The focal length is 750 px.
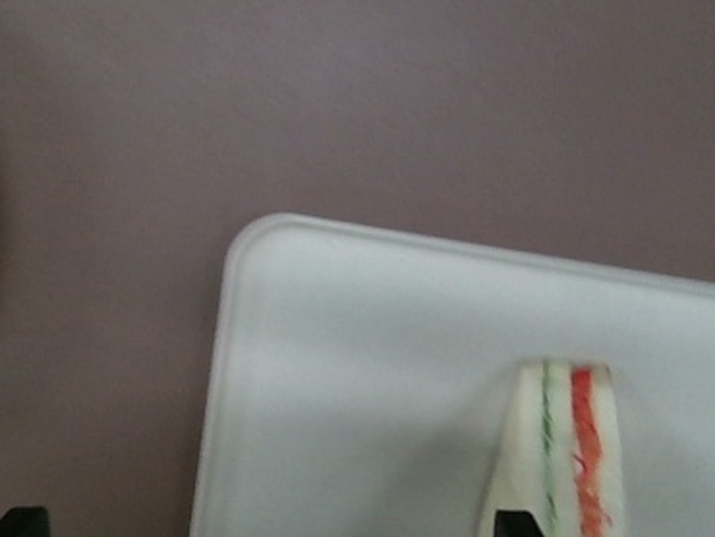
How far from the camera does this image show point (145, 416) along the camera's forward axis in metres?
0.430

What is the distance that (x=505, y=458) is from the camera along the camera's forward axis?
421mm

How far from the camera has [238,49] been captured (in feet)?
1.310

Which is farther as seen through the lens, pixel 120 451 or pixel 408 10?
pixel 120 451

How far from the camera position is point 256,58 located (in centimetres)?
40.0

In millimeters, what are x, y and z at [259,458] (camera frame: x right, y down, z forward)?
(-57, 110, 429)

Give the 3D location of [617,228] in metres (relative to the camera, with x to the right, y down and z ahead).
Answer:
(0.138, -0.021, 0.405)

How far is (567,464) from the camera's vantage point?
401 millimetres

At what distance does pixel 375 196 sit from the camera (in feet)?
1.337

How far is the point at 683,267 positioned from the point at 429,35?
0.183 metres

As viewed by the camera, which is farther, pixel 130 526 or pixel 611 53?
pixel 130 526

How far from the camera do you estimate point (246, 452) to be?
42.9 centimetres

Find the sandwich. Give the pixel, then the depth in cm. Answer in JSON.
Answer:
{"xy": [565, 472], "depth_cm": 40.1}

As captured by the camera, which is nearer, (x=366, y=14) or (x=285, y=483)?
(x=366, y=14)

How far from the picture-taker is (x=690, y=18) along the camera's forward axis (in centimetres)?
38.9

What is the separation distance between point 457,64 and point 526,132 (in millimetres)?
51

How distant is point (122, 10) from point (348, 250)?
6.95 inches

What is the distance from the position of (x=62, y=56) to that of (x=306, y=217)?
0.158 metres
